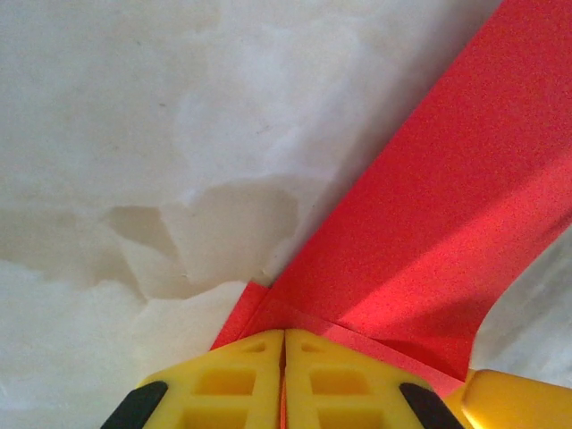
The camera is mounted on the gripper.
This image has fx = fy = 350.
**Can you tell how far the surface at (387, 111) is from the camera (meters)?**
0.084m

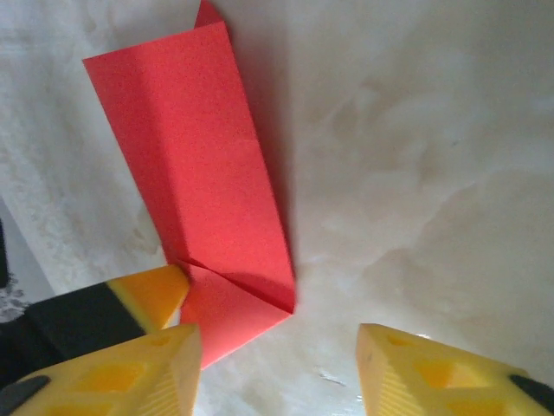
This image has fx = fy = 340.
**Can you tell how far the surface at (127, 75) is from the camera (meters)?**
0.140m

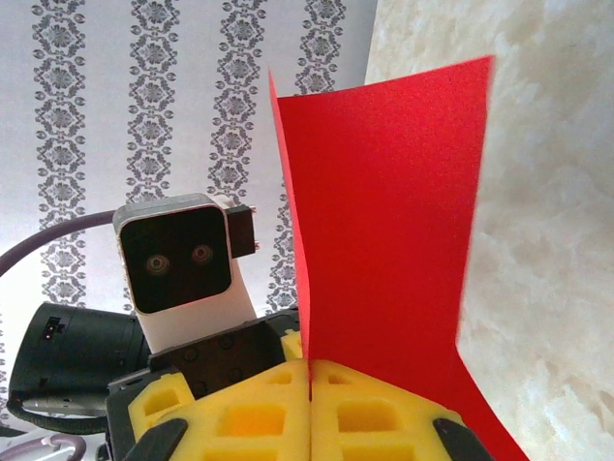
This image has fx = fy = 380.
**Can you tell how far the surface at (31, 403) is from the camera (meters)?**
0.200m

